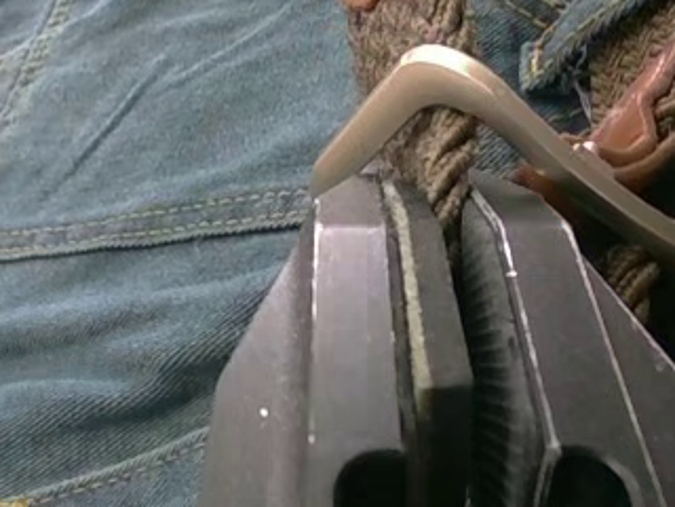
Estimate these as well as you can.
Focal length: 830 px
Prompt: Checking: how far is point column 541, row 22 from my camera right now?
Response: approx. 18.6 cm

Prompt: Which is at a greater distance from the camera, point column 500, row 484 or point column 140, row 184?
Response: point column 140, row 184

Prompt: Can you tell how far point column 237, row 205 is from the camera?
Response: approx. 21.3 cm

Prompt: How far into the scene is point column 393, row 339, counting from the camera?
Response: approx. 6.5 cm

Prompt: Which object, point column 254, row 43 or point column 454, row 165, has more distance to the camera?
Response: point column 254, row 43

